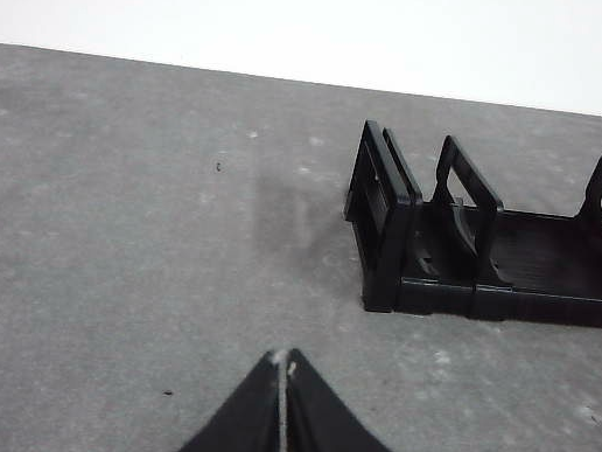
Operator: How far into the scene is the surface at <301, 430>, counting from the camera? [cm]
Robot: 9.1
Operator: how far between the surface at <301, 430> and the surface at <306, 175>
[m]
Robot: 0.388
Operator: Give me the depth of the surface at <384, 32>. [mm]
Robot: 688
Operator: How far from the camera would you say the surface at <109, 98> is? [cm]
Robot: 55.8
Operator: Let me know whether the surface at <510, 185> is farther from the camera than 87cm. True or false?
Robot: False.
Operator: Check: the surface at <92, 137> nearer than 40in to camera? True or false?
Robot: True.
